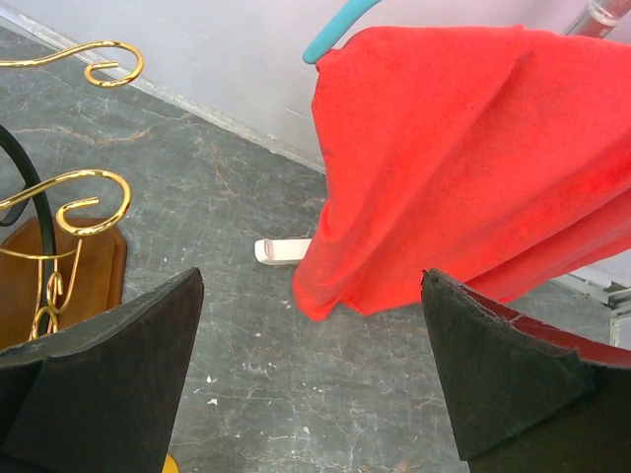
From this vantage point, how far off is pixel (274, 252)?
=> The depth is 0.500 m.
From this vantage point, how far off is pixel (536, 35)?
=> The depth is 0.187 m.
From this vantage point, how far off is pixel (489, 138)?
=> The depth is 0.240 m.
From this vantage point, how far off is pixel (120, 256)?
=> The depth is 0.472 m.
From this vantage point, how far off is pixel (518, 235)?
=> The depth is 0.317 m.
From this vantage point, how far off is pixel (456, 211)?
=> The depth is 0.304 m.
